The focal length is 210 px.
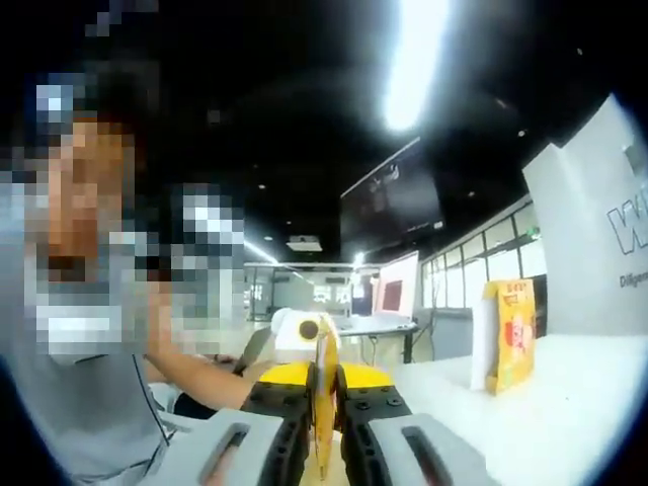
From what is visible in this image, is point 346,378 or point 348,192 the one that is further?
point 348,192

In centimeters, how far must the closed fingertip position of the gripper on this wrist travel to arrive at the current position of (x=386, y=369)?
53.8

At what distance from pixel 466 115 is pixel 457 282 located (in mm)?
3616

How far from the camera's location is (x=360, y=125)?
72.31 inches

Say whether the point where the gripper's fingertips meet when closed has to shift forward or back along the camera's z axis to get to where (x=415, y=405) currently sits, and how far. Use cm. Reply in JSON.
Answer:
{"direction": "forward", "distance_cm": 18.3}

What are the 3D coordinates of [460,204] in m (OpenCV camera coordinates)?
(2.135, -0.922, 2.870)

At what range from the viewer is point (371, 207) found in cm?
86.4

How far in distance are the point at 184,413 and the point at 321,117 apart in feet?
7.758

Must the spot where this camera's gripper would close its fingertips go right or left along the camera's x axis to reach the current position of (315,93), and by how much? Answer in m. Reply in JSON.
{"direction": "left", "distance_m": 0.124}

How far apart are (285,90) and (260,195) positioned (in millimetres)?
1703

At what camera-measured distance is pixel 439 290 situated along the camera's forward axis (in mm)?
4569

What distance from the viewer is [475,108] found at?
1343mm

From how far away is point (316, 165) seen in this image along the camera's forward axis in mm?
2429

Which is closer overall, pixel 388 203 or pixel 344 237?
pixel 388 203

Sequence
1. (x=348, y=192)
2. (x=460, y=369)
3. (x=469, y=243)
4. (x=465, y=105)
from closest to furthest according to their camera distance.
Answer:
(x=460, y=369) < (x=348, y=192) < (x=465, y=105) < (x=469, y=243)

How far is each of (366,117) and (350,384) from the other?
225.7 centimetres

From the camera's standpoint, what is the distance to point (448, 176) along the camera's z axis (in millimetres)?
2377

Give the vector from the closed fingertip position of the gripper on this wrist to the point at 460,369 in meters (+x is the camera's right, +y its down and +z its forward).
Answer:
(0.364, 0.251, 0.334)

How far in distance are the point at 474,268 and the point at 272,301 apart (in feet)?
14.377

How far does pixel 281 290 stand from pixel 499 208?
15.562 ft

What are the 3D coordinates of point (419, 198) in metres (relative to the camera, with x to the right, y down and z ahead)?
(0.300, -0.203, 0.629)

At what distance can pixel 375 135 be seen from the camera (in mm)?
1939

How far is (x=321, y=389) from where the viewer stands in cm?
9.6

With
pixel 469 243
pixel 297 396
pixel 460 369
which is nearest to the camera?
pixel 297 396

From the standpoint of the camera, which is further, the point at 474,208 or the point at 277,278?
the point at 277,278

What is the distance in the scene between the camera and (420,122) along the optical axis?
169.7 centimetres

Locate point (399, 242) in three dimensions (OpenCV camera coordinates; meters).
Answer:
(0.256, -0.067, 0.730)
